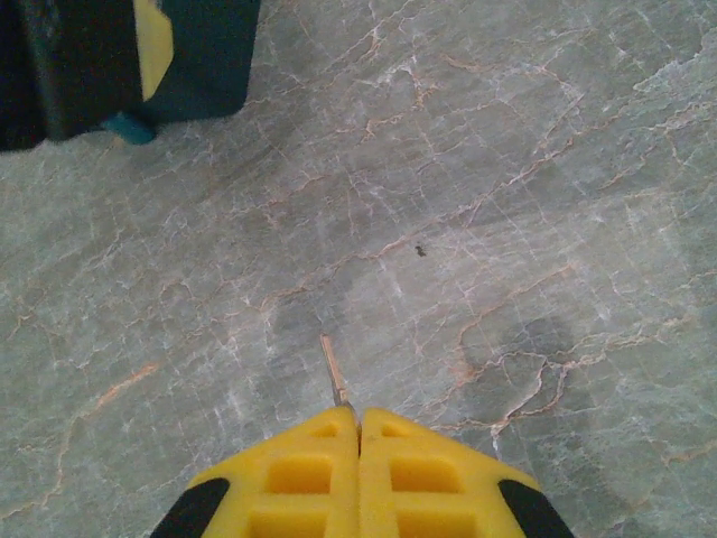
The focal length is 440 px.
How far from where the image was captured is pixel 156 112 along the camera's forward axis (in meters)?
0.284

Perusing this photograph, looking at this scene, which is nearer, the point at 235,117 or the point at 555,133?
the point at 555,133

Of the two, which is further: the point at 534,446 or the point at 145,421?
the point at 145,421

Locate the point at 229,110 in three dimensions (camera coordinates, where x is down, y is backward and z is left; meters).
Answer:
(-0.098, -0.277, 0.085)

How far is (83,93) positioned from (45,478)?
26.4 centimetres

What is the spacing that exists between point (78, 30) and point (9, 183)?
0.288 m

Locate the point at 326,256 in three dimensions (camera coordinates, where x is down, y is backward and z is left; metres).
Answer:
(-0.005, -0.238, 0.020)

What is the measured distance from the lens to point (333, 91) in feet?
0.835

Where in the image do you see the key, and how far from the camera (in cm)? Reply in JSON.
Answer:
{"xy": [337, 379], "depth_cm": 22.0}

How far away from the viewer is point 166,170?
0.291m

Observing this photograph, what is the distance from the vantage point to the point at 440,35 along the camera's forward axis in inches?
9.30

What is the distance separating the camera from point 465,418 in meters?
0.198

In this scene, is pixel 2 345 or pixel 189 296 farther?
pixel 2 345

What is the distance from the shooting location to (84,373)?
28.7 cm

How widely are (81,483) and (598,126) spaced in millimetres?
356

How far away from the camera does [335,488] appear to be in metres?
0.064

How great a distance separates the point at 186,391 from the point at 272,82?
0.194 m

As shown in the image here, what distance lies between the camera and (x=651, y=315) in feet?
0.589
